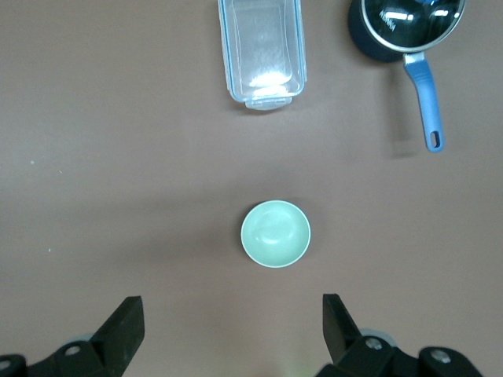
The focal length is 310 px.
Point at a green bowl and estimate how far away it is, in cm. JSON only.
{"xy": [275, 229], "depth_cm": 63.0}
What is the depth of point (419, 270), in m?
0.65
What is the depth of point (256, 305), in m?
0.66
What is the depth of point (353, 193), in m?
0.62
